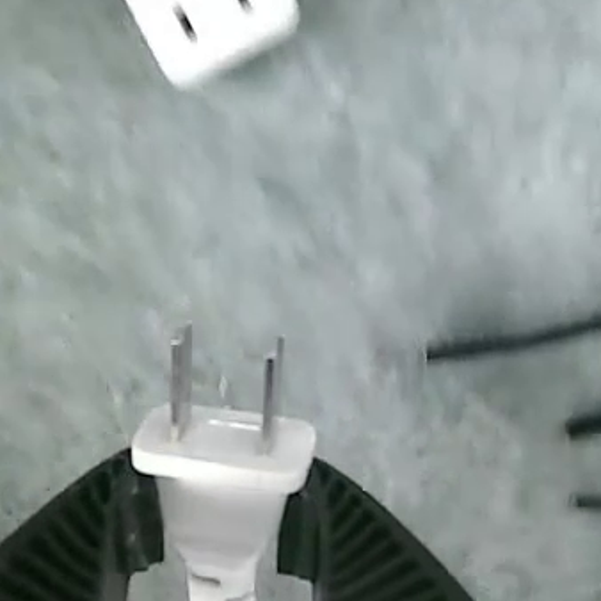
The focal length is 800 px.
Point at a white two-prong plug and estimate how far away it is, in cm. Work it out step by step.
Pixel: (226, 464)
Opposite edges: (131, 449), (283, 507)
Size in pixels = √((283 − 131)² + (507 − 449)²) = 163 px
True size ≈ 2.4 cm
Distance from the camera = focal length × true size ÷ size in pixels = 800 × 2.4 ÷ 163 = 11.8 cm
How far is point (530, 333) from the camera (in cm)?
21.0
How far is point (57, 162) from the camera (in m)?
0.193
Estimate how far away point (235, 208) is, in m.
0.197
